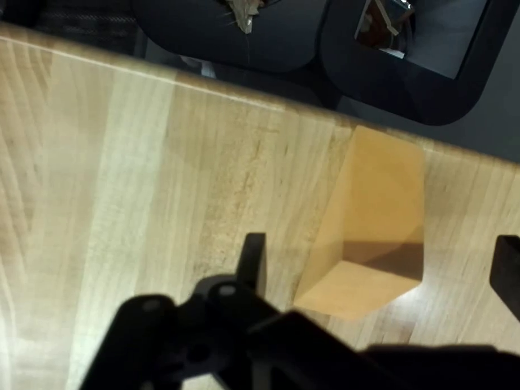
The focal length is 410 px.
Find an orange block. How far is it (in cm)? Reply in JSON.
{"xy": [363, 270], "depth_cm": 17.1}
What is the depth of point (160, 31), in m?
0.590
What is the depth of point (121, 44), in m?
1.021
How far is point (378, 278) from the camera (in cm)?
17.4
